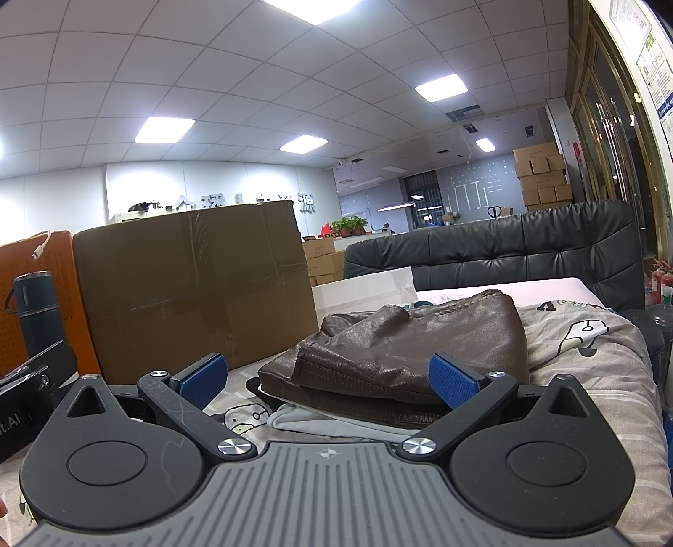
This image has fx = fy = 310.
- Work out how far the white box @ (362, 293) is from the camera's viewpoint. I need it in m. Return JSON.
- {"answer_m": 0.68}
- What distance is there between the white box @ (362, 293) and the black padded headboard @ (505, 253) (m)? Return JSON.
- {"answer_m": 1.18}
- The cardboard box @ (194, 286) farther than the cartoon-print sheet @ (589, 349) by (m)? Return JSON.
- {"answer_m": 0.21}
- With the brown leather jacket @ (404, 349) as zero, what's the depth of pixel (414, 111) (m)? Return JSON.
- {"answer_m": 3.42}
- Based on this photo, what's the distance between the brown leather jacket @ (404, 349) and pixel (87, 151) (m)? Return JSON.
- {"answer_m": 3.86}
- How far off is the pale garment @ (320, 423) from whoever took this picture (m)? Return JSON.
- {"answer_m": 0.24}
